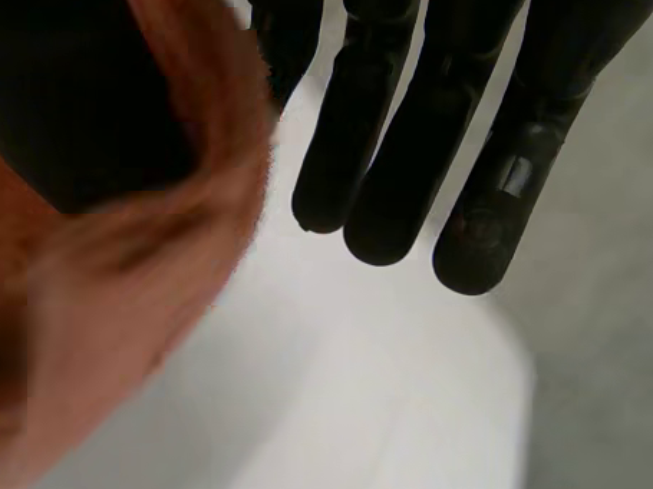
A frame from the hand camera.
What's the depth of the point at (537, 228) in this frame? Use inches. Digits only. 24
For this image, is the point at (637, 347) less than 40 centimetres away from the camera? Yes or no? No
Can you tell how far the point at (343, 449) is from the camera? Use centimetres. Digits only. 31
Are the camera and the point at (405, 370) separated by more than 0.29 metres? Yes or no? Yes
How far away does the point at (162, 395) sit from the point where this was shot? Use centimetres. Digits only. 25
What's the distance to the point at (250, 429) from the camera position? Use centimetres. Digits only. 27
